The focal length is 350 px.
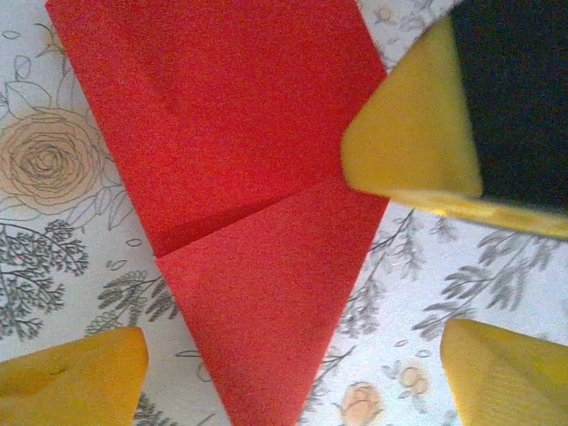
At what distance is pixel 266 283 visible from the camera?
11.7cm

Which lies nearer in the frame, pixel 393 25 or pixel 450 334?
pixel 450 334

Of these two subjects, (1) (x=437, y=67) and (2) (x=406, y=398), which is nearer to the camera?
(1) (x=437, y=67)

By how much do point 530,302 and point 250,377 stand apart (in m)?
0.146

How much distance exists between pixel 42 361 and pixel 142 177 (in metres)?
0.073

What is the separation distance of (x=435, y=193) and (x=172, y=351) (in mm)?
115

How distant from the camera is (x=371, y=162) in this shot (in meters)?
0.082

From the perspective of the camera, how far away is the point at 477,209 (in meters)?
0.066

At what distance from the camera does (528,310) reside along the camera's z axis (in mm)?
172

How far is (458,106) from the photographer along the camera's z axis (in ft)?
0.196

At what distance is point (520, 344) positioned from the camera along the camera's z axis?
0.074 meters

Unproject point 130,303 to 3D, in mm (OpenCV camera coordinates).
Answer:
(-61, 35, 133)

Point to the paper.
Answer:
(248, 195)

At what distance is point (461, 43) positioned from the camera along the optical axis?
6.0 cm

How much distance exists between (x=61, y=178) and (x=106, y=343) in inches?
3.33

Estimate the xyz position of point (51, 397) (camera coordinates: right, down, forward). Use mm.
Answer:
(-41, 32, 60)

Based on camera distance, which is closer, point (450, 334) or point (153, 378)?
point (450, 334)

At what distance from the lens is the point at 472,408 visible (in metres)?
0.080
